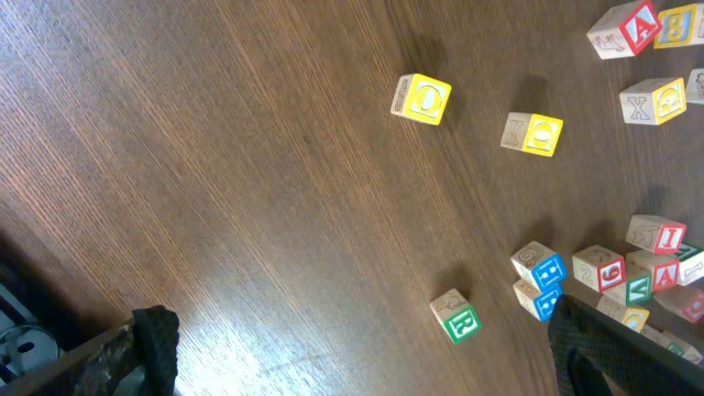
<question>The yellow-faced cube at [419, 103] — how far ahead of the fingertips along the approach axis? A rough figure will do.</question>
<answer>Approximately 0.19 m</answer>
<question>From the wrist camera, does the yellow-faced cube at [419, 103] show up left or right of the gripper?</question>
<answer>Right</answer>
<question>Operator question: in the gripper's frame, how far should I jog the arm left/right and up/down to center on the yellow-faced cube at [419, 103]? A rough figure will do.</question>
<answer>0.05 m to the right; 0.02 m up</answer>
